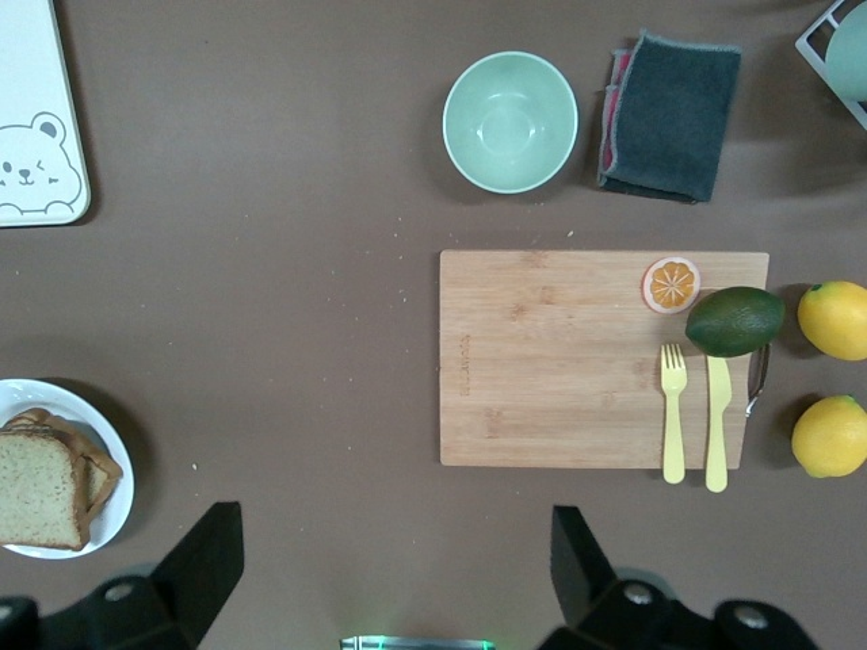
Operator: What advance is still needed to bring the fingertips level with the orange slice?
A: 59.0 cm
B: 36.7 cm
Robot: B
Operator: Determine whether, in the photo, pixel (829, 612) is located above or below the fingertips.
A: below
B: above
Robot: A
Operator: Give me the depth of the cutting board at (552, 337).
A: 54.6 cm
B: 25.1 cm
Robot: A
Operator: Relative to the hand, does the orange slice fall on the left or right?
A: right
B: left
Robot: A
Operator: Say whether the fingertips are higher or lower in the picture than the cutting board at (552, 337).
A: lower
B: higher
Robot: A
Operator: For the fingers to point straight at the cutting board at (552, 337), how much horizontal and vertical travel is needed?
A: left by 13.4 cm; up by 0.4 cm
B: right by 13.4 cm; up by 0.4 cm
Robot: B
